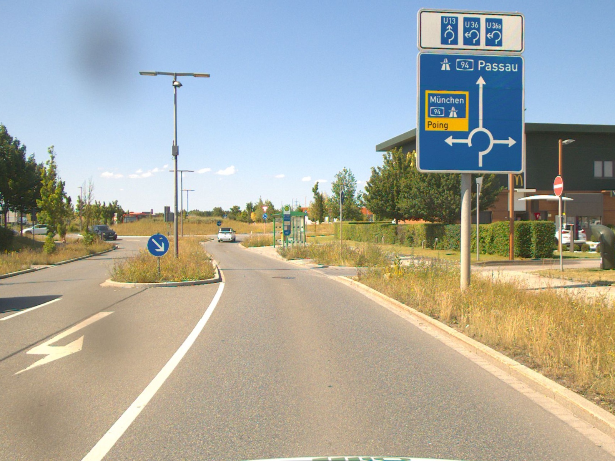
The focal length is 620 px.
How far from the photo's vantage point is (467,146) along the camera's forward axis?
45.9 feet

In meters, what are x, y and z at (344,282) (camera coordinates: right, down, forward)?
(1.10, 1.48, 18.59)

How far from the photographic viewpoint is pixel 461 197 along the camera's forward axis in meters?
33.6

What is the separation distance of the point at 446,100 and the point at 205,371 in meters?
9.23

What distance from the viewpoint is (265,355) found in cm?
774

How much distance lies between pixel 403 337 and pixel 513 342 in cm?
185

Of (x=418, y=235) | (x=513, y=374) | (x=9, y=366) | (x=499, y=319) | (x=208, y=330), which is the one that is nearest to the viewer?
(x=513, y=374)

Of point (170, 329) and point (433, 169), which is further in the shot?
point (433, 169)

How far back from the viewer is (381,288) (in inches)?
600

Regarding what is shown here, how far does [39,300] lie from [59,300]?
46 cm

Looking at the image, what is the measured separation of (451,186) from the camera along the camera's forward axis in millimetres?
33604

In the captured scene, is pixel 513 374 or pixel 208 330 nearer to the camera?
pixel 513 374

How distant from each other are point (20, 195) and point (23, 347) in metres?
49.0

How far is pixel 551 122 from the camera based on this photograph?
165ft

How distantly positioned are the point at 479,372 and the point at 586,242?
93.3 ft

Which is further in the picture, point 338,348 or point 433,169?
point 433,169

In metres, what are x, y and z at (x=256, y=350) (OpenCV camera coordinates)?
(-0.65, 1.47, 7.98)

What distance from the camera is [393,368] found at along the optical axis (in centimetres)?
698

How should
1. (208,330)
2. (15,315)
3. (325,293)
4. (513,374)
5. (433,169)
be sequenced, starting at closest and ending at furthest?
(513,374)
(208,330)
(15,315)
(433,169)
(325,293)

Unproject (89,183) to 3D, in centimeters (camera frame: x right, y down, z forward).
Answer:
(-1740, -360, 5029)

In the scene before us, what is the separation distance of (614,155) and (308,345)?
176 ft

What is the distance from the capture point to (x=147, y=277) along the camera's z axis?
16467 millimetres

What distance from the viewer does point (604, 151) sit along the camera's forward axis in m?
53.7
